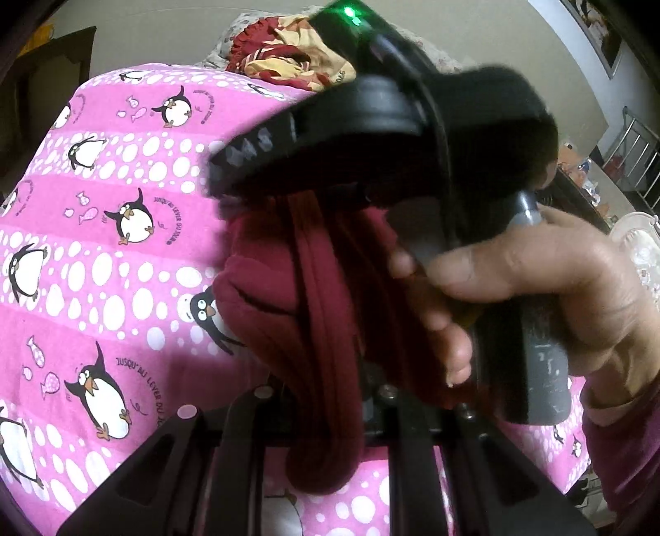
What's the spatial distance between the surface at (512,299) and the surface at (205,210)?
21.7 cm.
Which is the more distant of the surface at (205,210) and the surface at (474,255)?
The surface at (205,210).
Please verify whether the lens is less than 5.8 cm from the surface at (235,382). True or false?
False.
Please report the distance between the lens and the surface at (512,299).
6.9 cm.
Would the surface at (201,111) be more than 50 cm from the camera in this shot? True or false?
False.
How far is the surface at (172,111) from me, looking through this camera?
18.9 cm.
